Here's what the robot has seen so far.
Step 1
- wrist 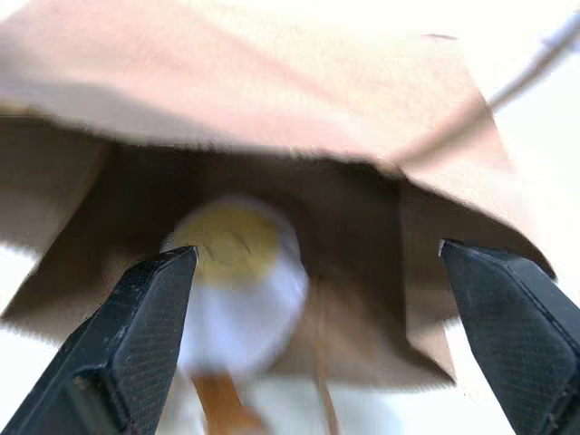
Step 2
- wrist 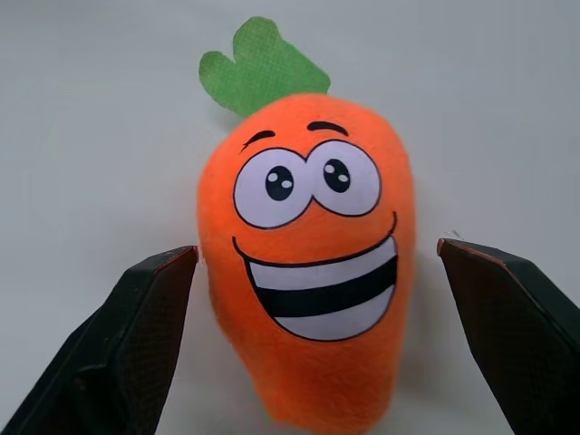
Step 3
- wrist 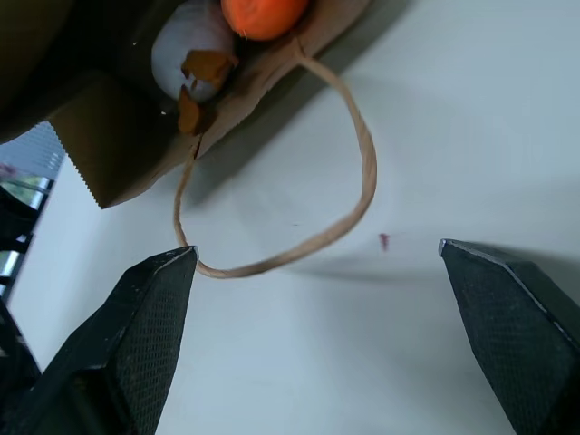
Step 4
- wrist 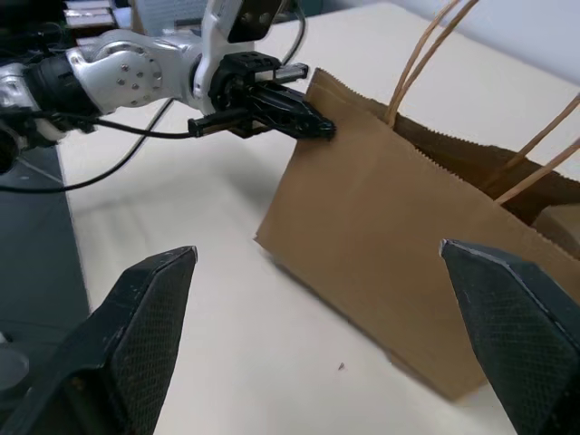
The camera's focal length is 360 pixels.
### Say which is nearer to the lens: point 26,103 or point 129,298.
point 129,298

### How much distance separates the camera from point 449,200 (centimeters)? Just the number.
19.8

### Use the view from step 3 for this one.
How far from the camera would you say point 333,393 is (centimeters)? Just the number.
11.8

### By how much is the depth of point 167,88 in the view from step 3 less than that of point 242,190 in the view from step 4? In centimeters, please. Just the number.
18.8

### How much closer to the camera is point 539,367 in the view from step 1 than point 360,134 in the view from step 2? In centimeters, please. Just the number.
3.8

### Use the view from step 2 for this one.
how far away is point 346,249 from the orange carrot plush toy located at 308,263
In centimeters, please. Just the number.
1.0

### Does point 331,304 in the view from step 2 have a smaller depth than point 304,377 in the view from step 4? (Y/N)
Y.

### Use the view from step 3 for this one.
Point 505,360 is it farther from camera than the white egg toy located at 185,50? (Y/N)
N.

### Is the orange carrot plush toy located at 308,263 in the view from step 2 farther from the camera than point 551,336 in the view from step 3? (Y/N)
Y.

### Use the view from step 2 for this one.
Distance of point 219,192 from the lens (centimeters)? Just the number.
9.8

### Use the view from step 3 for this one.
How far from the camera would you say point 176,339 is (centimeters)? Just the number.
8.5

